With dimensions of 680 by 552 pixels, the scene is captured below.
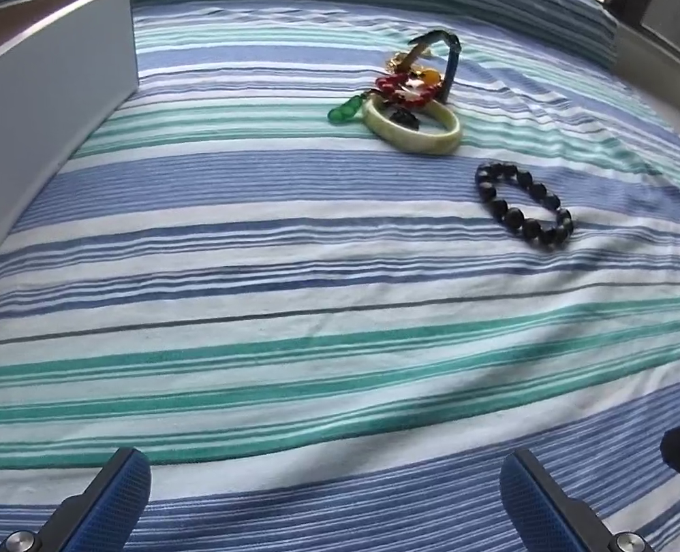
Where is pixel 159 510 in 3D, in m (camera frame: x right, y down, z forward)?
(-0.065, 0.083, 0.124)

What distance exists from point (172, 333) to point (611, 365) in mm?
234

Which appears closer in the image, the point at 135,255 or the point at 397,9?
the point at 135,255

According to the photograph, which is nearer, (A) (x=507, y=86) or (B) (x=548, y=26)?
(A) (x=507, y=86)

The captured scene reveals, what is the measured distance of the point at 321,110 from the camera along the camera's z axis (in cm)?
30.9

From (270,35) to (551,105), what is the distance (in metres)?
0.326

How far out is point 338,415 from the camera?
16.1cm

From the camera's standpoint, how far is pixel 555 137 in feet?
1.184

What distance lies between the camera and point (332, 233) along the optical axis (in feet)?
0.740

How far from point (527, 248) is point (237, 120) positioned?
0.216 metres

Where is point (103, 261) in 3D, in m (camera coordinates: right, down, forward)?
(-0.120, -0.011, 0.191)

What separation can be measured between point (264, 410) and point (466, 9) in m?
0.719

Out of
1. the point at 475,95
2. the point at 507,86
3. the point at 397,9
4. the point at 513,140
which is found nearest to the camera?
the point at 513,140

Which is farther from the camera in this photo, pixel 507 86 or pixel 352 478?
pixel 507 86

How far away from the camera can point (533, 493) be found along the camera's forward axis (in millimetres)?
82

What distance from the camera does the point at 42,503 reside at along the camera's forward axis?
0.114m

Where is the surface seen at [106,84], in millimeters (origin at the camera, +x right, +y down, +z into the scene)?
(-171, -151, 259)

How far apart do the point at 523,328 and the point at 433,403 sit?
0.072 meters

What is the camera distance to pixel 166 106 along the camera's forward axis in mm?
289

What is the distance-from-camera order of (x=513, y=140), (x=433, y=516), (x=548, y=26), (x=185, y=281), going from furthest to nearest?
(x=548, y=26) > (x=513, y=140) > (x=185, y=281) > (x=433, y=516)

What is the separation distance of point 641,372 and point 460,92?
30.3 centimetres

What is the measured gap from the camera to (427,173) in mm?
277

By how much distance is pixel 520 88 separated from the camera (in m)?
0.436
